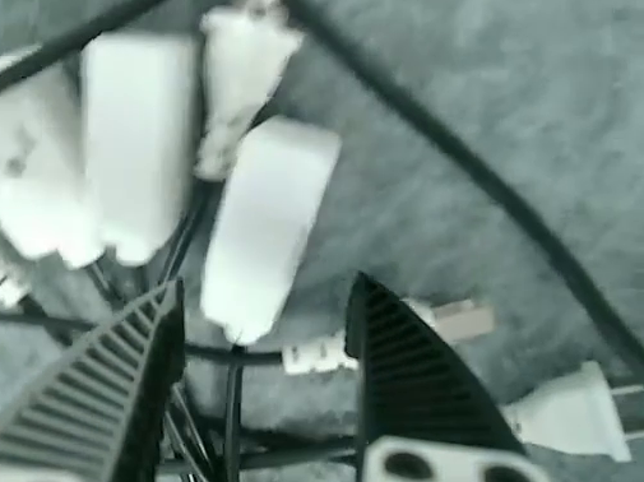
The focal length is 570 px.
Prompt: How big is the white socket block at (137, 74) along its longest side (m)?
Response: 0.059 m.

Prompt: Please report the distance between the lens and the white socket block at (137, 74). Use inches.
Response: 5.1 in.

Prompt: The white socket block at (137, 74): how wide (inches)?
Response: 1.1 in.

